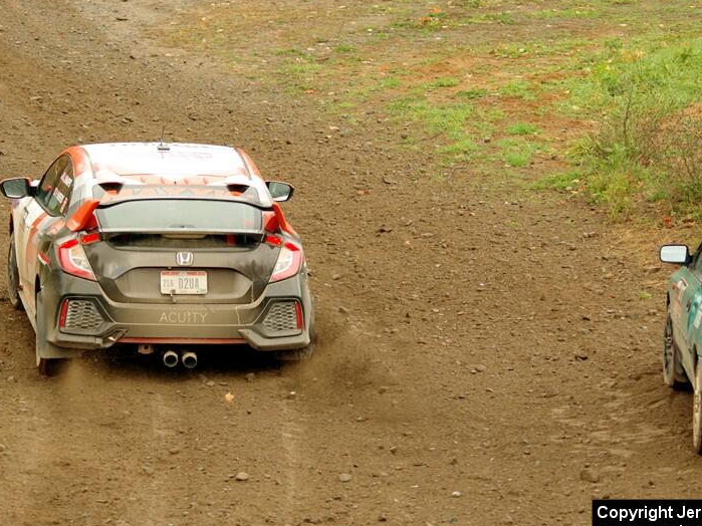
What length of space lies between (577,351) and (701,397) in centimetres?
677

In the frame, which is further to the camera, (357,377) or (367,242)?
(367,242)

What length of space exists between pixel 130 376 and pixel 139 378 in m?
0.10

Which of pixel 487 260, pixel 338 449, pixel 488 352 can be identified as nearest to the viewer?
pixel 338 449

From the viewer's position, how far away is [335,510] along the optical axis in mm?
17111

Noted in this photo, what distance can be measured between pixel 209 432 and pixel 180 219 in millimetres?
2457

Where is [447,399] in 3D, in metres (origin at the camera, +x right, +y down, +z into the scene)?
(0.73, 1.03, 21.91)

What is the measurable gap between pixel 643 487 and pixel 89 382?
561 cm

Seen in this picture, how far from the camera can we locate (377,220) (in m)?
32.8

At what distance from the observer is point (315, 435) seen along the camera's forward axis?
1992 cm

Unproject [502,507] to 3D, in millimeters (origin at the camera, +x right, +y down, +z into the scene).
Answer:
(904, 1458, 17298)

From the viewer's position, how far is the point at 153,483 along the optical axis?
17720mm

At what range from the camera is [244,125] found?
1604 inches

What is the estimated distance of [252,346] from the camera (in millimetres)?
21782

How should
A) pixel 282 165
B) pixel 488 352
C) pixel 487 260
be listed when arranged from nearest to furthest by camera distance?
pixel 488 352 < pixel 487 260 < pixel 282 165

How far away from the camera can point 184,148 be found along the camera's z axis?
24671 millimetres

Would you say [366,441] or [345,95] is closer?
[366,441]

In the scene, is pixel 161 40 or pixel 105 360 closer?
pixel 105 360

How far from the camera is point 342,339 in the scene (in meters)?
24.2

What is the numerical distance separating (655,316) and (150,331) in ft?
21.8

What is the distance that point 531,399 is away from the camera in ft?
72.1

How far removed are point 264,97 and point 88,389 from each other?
22.5 meters

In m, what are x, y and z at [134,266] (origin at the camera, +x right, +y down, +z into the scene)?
(-1.60, 0.03, 21.36)
